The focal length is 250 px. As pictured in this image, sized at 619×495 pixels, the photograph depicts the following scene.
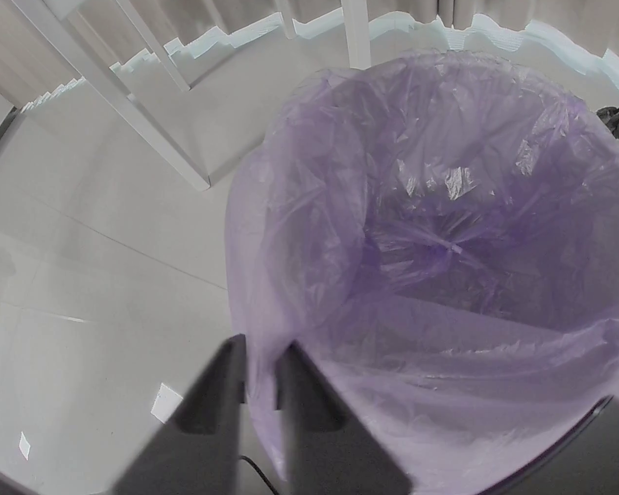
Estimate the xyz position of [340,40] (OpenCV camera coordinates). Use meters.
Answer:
(0.101, -0.510, 0.516)

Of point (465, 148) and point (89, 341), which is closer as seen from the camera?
point (465, 148)

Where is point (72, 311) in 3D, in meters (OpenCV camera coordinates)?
(-0.495, 0.162, 0.396)

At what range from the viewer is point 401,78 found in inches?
5.29

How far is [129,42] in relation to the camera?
66.0cm

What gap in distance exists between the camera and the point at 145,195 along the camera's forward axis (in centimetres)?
45.9

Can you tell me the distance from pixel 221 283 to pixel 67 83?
67.03 inches

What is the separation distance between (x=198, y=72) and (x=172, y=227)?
1.702 feet

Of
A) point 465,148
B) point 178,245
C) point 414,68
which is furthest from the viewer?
point 178,245

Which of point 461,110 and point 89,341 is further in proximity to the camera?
point 89,341

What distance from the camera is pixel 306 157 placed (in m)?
0.117

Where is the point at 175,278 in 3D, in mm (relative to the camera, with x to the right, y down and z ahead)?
(-219, 57, 385)

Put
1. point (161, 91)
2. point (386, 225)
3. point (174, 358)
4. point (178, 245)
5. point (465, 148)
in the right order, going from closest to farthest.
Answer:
point (465, 148)
point (386, 225)
point (174, 358)
point (178, 245)
point (161, 91)

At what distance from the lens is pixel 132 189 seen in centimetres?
47.2

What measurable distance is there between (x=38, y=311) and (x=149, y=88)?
2.486ft

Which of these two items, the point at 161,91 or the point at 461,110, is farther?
the point at 161,91

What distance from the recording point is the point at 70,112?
2.379 feet

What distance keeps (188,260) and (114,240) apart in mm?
210

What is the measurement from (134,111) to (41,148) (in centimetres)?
108.8

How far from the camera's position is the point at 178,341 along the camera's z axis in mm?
350

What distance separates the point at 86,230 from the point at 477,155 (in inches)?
28.47

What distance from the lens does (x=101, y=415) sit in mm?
320

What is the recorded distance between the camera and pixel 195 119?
51.1 cm
